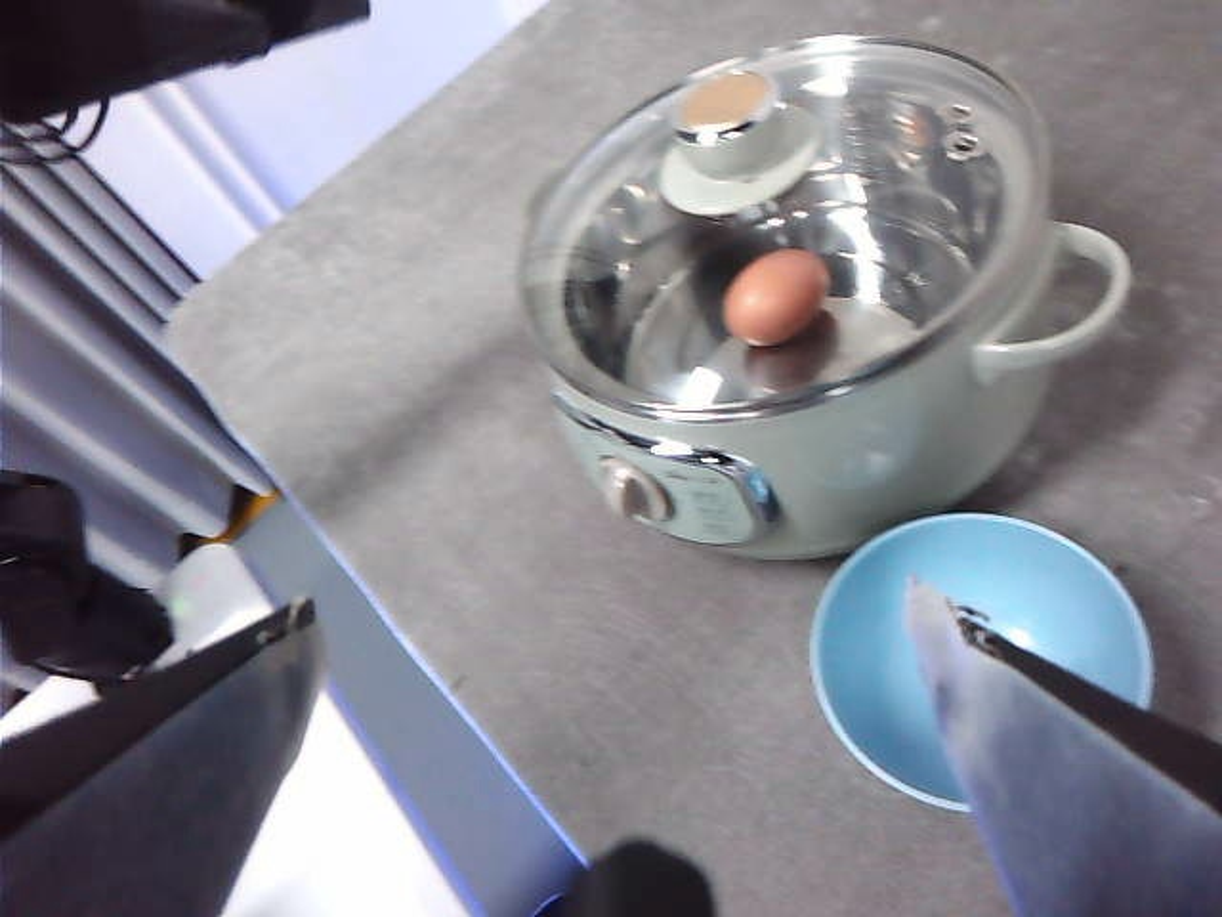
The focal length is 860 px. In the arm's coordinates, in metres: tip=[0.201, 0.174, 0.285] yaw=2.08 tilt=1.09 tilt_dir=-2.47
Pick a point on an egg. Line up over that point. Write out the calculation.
Egg: at (776, 295)
Spot straight below the gripper: below the picture
Error right in the picture ≈ 0.026 m
Error up in the picture ≈ 0.274 m
Picture right, in the arm's axes = (cos(yaw), sin(yaw)) = (cos(2.08), sin(2.08)) = (-0.487, 0.873)
Picture up, in the arm's axes = (-sin(yaw), cos(yaw)) = (-0.873, -0.487)
Move = error right · picture right + error up · picture up = 0.026 · (-0.487, 0.873) + 0.274 · (-0.873, -0.487) = (-0.252, -0.111) m
New position = tip + move = (0.201, 0.174) + (-0.252, -0.111) = (-0.051, 0.063) m
Distance to move = √((-0.252)² + (-0.111)²) = 0.275 m
Lined up before moving (within 0.02 m)? 0.275 ≥ 0.02, so no
